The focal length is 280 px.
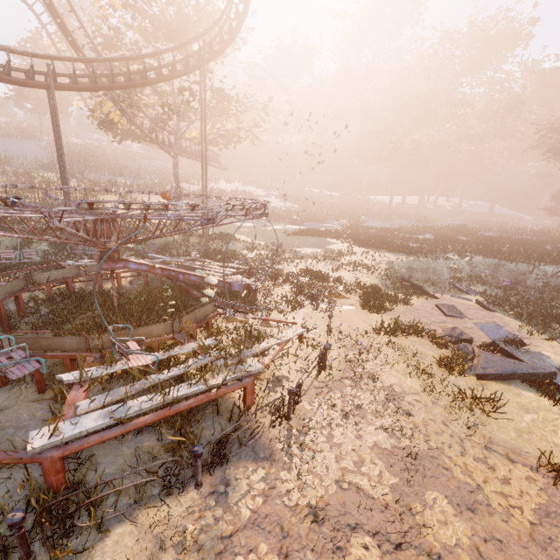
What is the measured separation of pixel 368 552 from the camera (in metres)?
3.55

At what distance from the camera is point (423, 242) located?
25141 mm

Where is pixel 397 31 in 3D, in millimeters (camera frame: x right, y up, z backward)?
(22185, 46926, -52781)

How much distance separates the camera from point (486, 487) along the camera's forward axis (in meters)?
4.67

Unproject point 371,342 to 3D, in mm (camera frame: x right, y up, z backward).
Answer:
(2824, -1932, -8648)

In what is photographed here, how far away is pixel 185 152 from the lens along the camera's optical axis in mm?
30047

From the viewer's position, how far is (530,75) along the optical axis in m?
62.1

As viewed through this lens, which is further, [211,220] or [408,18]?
[408,18]

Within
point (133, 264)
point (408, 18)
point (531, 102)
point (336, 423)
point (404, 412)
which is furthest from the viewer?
point (531, 102)

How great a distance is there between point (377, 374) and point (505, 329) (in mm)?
7389

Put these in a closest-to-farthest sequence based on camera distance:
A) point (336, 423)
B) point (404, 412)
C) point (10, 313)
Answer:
point (336, 423) < point (404, 412) < point (10, 313)

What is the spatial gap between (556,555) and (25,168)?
49030 mm

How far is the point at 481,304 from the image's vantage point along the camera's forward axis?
1344 centimetres

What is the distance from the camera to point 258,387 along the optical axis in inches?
248

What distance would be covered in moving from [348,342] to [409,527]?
5.08m

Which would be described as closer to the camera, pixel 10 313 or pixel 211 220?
pixel 211 220

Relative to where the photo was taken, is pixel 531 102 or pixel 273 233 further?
pixel 531 102

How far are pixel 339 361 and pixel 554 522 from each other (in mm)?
4521

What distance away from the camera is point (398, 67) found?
55000mm

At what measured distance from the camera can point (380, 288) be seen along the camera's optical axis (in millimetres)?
14250

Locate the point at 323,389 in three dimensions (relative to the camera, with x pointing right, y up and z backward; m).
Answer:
(1.01, -2.56, -6.53)

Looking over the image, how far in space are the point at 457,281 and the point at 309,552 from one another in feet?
55.9

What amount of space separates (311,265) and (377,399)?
1120 centimetres
